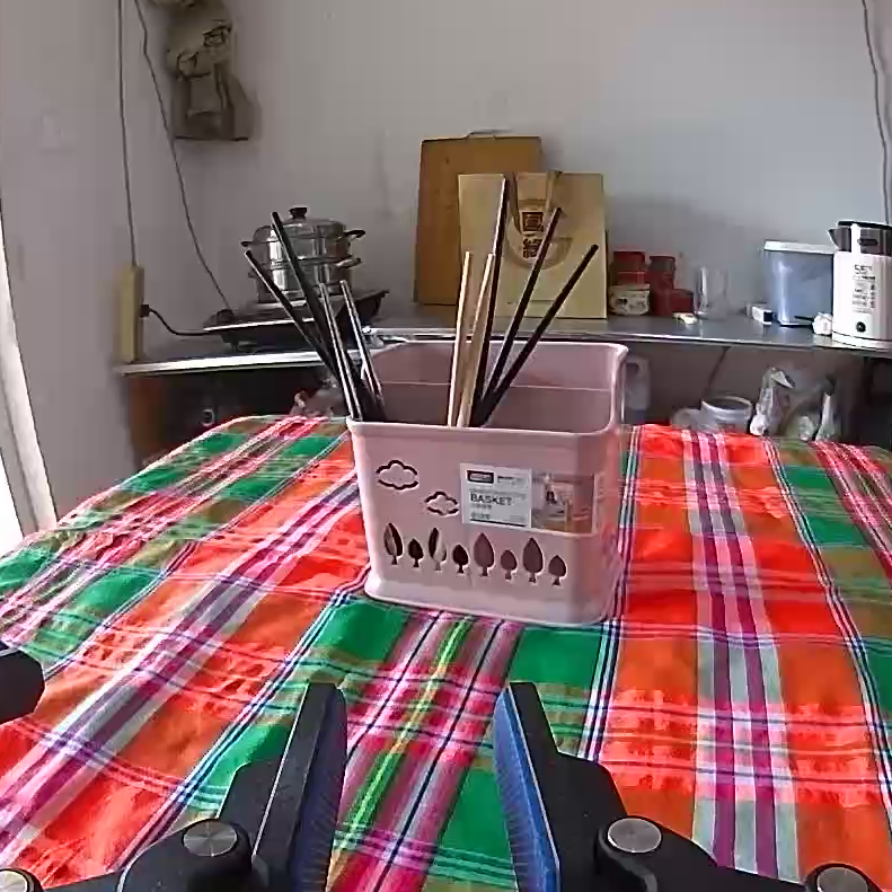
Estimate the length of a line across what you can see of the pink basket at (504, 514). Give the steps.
Real span: about 14.7 cm
Edge pixels: (357, 475), (618, 485)
Span in the image = sqrt((618 - 357)^2 + (485 - 475)^2) = 261 px
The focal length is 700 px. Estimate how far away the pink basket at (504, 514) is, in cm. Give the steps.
Depth = focal length * real span / span in the image = 700 * 14.7 / 261 = 39.4 cm
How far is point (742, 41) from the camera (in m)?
1.238
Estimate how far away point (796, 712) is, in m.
0.283
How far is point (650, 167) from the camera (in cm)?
146.1
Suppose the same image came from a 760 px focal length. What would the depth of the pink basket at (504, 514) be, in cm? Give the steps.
Depth = focal length * real span / span in the image = 760 * 14.7 / 261 = 42.8 cm
